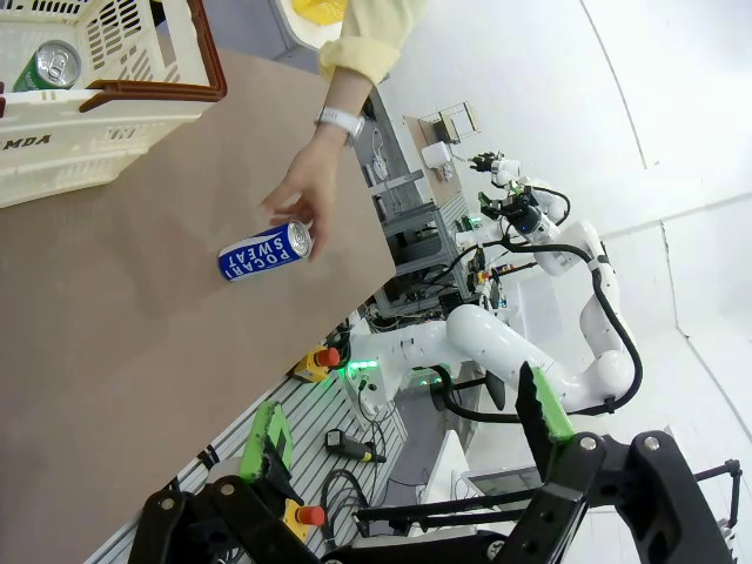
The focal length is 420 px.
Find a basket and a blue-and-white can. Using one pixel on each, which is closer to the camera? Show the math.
Basket: at (111, 34), depth ≈ 36.7 cm
Blue-and-white can: at (286, 243), depth ≈ 53.1 cm
Depths: 36.7 < 53.1
Answer: basket
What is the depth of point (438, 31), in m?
4.118
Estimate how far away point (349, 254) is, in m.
0.973
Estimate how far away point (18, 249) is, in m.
0.304
